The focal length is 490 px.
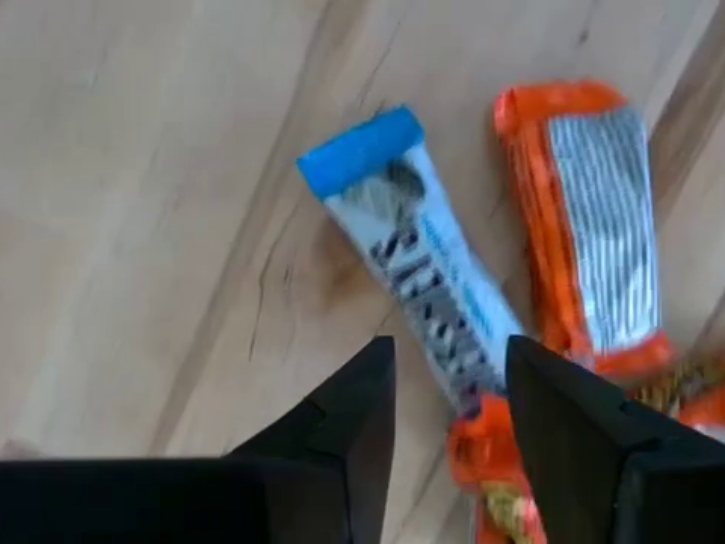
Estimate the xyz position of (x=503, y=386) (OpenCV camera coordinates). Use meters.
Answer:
(0.039, 0.032, 0.132)

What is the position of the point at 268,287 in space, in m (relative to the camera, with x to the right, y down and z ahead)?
(-0.027, 0.005, 0.146)

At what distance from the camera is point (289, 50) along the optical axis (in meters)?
0.14

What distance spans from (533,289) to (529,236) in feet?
0.05

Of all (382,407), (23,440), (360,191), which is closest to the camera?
(382,407)

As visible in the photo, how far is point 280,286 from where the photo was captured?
14.6 cm

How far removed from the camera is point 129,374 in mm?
152

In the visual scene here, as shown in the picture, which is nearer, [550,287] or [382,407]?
[382,407]

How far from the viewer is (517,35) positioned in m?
0.13

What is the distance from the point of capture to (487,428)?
0.13m

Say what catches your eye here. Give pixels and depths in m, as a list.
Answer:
- blue-white bar (410, 256): 0.130 m

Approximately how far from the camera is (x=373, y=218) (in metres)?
0.13

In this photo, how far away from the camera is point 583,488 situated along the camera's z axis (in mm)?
66

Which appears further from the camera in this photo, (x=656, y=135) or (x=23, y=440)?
(x=23, y=440)

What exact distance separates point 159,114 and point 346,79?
53mm

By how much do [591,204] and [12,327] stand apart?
6.63 inches

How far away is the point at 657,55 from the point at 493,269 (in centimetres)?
7.7

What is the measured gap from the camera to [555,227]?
129 mm
